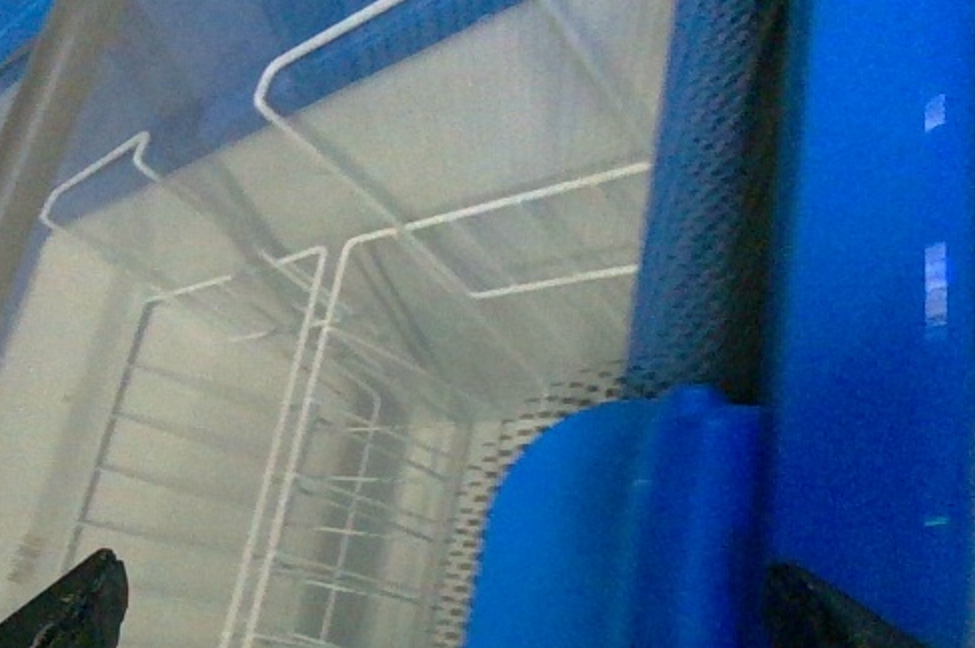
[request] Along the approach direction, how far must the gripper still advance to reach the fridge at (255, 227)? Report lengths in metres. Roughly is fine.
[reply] 0.38
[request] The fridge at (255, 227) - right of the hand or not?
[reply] Nope
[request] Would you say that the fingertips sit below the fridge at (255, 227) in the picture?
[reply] Yep
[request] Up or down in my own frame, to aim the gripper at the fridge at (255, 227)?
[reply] down
